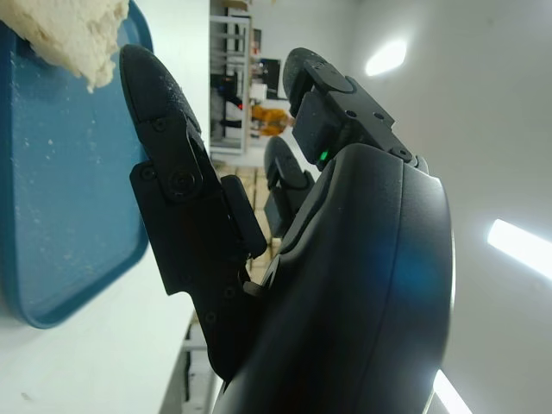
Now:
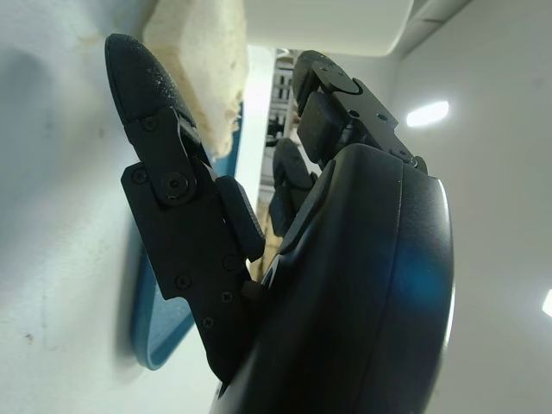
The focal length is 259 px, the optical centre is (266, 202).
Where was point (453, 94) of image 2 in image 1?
[410, 37]
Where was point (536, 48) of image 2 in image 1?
out of view
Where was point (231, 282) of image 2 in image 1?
on the gripper
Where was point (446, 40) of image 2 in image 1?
out of view
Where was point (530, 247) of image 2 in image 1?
[478, 184]
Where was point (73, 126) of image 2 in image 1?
out of view
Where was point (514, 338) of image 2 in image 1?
[463, 266]
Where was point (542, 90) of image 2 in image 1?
[494, 29]
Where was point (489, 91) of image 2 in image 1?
[444, 33]
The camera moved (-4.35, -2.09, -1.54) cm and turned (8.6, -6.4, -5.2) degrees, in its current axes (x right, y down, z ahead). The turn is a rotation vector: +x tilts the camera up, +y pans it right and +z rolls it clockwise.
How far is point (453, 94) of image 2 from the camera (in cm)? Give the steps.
Match in image 1: (410, 37)
Lens distortion: small
With the camera's turn undone = (410, 37) rotated by (-8.6, 6.4, 5.2) degrees = (450, 92)
Shift in x = 450 - 453 = -3 px, too small to triangulate
Depth ≈ 313.1 cm
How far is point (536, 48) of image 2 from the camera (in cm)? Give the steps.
Match in image 1: out of view, so can't triangulate
Depth ≈ 212.4 cm
